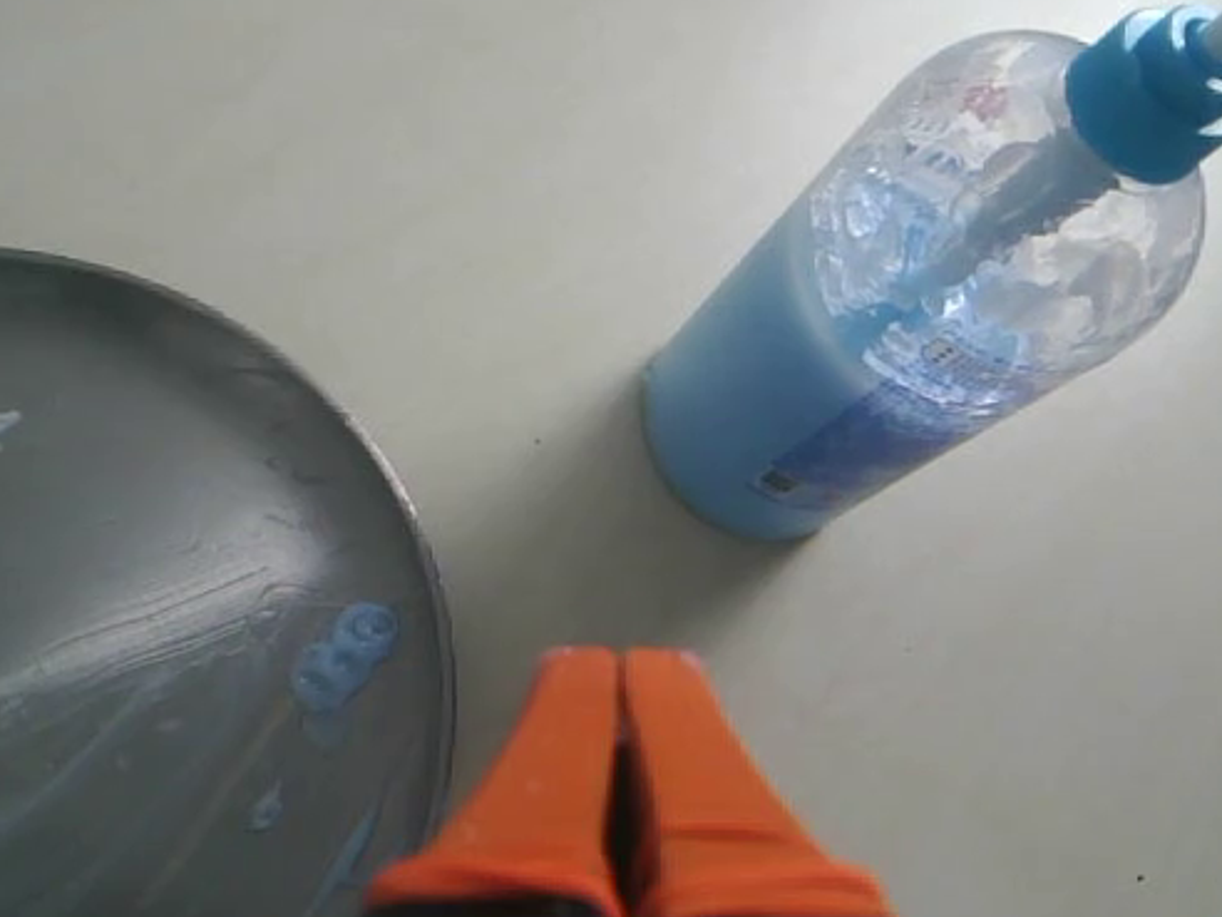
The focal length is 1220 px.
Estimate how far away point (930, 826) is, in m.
0.407
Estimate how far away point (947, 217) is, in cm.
29.6
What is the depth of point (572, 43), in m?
0.481
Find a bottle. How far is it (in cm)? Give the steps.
Location: (1004, 227)
Endpoints: (959, 42), (1132, 338)
Size in the image = sqrt((1132 - 959)**2 + (338 - 42)**2) = 343 px
Actual size ~ 8.5 cm
Depth = focal length * actual size / size in the image = 1220 * 8.5 / 343 = 30.2 cm
